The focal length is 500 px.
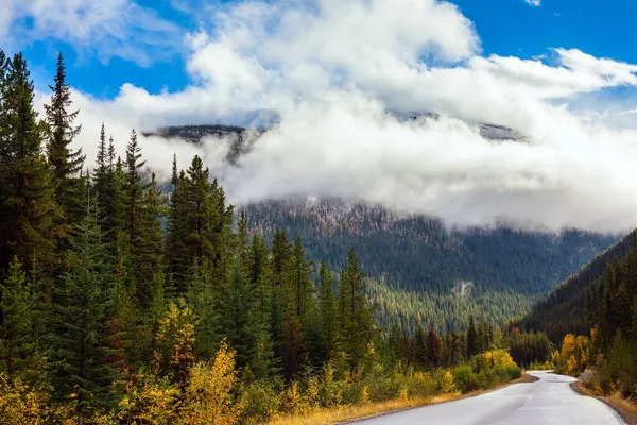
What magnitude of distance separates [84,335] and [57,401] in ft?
11.1

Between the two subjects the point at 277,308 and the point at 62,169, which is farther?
the point at 277,308

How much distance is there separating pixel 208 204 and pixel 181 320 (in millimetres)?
27308

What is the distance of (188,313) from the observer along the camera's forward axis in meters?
32.3

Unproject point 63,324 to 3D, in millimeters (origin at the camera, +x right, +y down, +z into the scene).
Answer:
(-12983, 5695, 25344)

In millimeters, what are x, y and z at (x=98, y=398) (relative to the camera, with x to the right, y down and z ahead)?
(-10697, 9048, 24203)

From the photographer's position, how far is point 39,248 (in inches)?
1380

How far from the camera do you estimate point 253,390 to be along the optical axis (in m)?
28.8

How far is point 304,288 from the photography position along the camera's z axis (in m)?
60.8

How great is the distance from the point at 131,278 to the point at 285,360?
674 inches

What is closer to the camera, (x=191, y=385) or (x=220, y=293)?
(x=191, y=385)

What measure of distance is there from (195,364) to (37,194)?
18.2 m

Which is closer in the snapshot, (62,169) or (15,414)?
(15,414)

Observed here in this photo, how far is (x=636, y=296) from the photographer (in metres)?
55.0

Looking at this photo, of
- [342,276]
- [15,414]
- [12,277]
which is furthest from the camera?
[342,276]

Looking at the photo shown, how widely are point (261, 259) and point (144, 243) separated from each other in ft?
46.8

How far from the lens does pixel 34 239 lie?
111 ft

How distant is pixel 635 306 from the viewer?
5169 centimetres

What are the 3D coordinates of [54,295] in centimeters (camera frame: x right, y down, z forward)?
(-1968, 622, 3719)

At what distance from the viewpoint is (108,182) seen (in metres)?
51.6

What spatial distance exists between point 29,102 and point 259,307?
25959 mm

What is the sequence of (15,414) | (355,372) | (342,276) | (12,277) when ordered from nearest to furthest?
(15,414) → (12,277) → (355,372) → (342,276)

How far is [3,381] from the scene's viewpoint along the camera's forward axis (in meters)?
23.8
